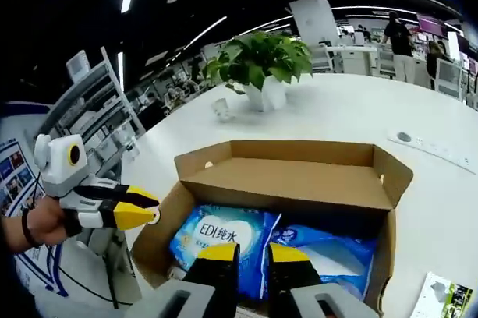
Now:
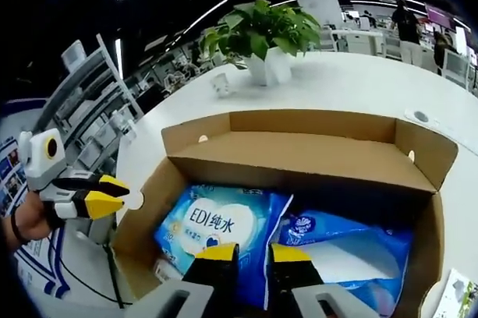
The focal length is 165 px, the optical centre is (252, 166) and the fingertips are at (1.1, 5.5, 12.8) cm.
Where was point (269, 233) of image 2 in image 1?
[264, 242]
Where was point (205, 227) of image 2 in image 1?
[213, 239]
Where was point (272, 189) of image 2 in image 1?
[266, 209]
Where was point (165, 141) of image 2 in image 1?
[178, 167]
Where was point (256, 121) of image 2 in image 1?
[254, 149]
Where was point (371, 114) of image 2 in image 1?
[353, 143]
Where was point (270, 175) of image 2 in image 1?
[264, 199]
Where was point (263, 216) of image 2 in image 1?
[259, 229]
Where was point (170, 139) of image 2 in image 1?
[182, 166]
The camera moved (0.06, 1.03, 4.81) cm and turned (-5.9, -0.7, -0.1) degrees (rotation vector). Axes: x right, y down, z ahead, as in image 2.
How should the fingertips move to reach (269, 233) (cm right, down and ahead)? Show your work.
Same point in image 1: (264, 242)
Lens distortion: too large to triangulate
Estimated depth ≈ 12.0 cm
Right of the camera ≈ 1.3 cm
Down from the camera ≈ 5.2 cm
Offset = (right, down, depth) - fingertips = (1.3, 5.2, 12.0) - (1.1, 5.5, 12.8) = (0.2, -0.3, -0.8) cm
Between the fingers? yes
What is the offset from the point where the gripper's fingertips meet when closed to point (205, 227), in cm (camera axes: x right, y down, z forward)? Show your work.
Same point in image 1: (213, 239)
Lens distortion: small
Corrected for the turn = (213, 239) rotated by (5.9, 0.7, 0.1) degrees = (216, 219)
Parallax in x = 216 - 205 = 11 px
Pixels from centre = 216 - 252 = -36 px
Depth = (focal length × move right - pixels from centre × move ahead) / parallax = (165 × 0.06 - (-36) × 4.81) / 11 = (9.9 - (-173.16)) / 11 = 183.06 / 11 = 16.6 cm
Right of the camera ≈ -5.1 cm
Down from the camera ≈ 6.6 cm
Offset = (right, down, depth) - fingertips = (-5.1, 6.6, 16.6) - (1.1, 5.5, 12.8) = (-6.2, 1.1, 3.8) cm
Between the fingers? no
